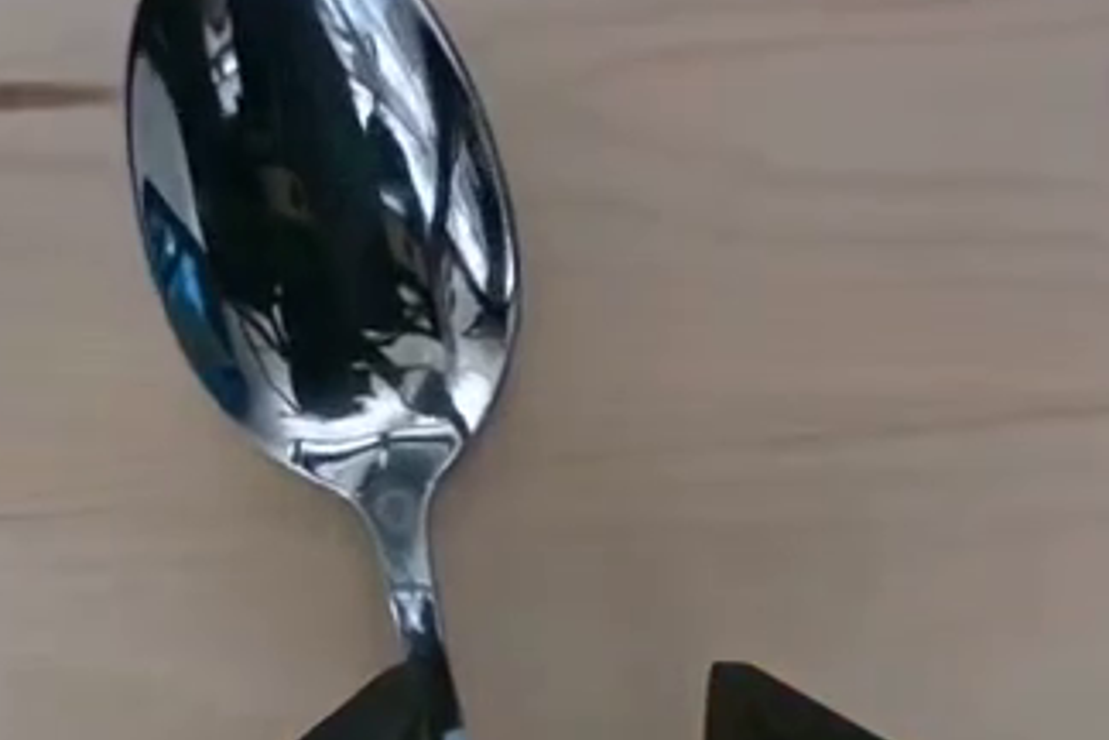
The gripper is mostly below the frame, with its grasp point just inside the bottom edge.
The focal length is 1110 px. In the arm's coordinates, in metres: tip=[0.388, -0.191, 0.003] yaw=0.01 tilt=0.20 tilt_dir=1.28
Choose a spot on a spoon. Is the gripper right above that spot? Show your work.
Spoon: pixel (320, 224)
Spot straight below the gripper: (533, 678)
Gap right in the picture ≈ -0.023 m
Gap up in the picture ≈ 0.048 m
Picture right, in the arm's axes = (cos(yaw), sin(yaw)) = (cos(0.01), sin(0.01)) = (1.000, 0.010)
Picture up, in the arm's axes = (-sin(yaw), cos(yaw)) = (-0.010, 1.000)
Move = gap right * picture right + gap up * picture up = -0.023 * (1.000, 0.010) + 0.048 * (-0.010, 1.000) = (-0.023, 0.048) m
Target = tip + move = (0.388, -0.191) + (-0.023, 0.048) = (0.365, -0.143) m
Length of the move = sqrt((-0.023)^2 + 0.048^2) = 0.053 m
Lined up (within 0.02 m)? 0.053 >= 0.02, so no
